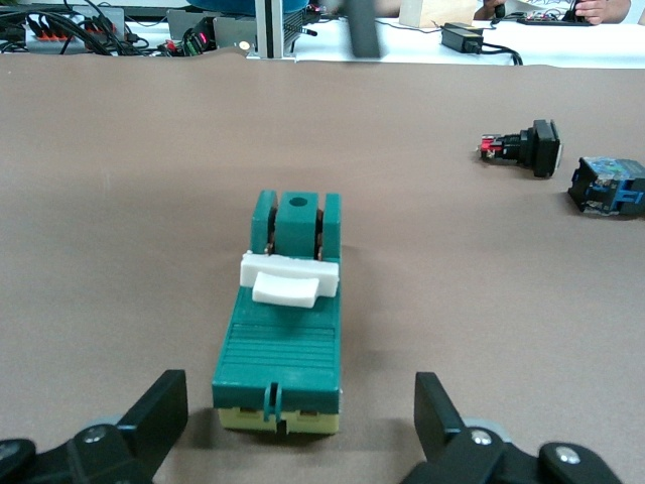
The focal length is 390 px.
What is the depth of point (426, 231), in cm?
25.8
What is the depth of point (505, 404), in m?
0.159
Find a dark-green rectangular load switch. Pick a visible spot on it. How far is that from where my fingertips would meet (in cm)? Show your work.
Where the fingertips would meet: at (301, 394), depth ≈ 16.4 cm
Dark-green rectangular load switch: at (284, 323), depth ≈ 15.2 cm
Forward = object depth - fingertip depth = 15.2 - 16.4 = -1.2 cm
Right of the fingertips ≈ -0.6 cm
Down from the fingertips ≈ -3.2 cm
Total distance = √(forward² + right² + down²) = √((-1.2)² + (-0.6)² + (-3.2)²) = 3.5 cm
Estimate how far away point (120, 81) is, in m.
0.526
